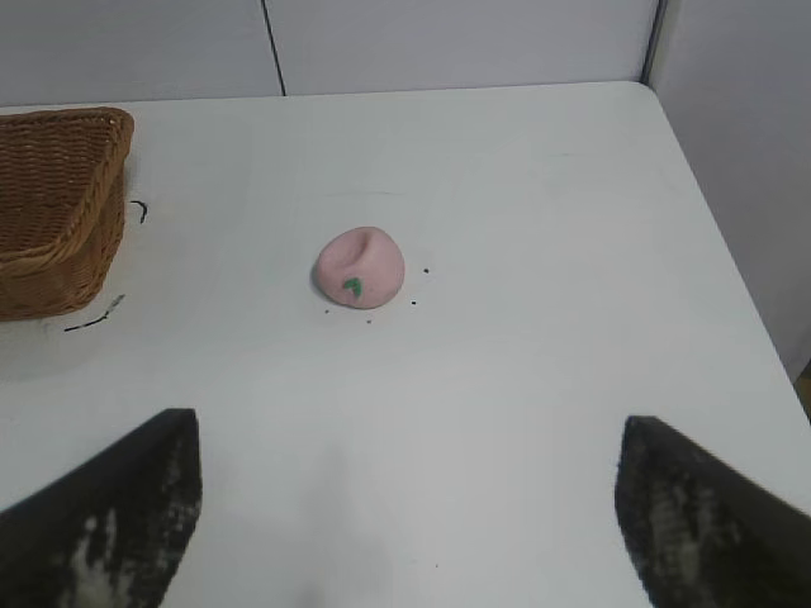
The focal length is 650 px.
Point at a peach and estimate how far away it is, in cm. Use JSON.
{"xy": [361, 266], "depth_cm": 46.1}
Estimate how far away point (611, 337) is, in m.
0.459
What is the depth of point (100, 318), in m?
0.493
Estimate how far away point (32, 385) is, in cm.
45.2
